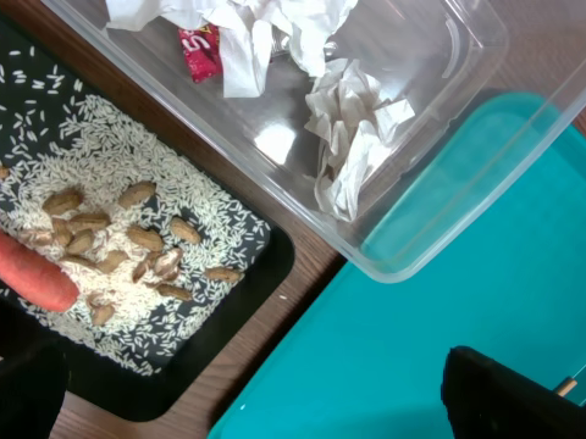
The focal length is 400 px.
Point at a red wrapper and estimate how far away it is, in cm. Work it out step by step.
Position in the image: (199, 40)
Endpoints: (198, 29), (207, 77)
Size in the image = sqrt((207 - 198)^2 + (77 - 29)^2) = 49 px
Real size: about 2.6 cm
Depth = focal length * real size / size in the image = 400 * 2.6 / 49 = 21.2 cm
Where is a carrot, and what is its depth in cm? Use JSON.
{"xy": [23, 268], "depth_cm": 26.8}
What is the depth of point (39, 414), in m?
0.085
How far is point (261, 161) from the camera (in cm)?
28.2
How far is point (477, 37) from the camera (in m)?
0.277
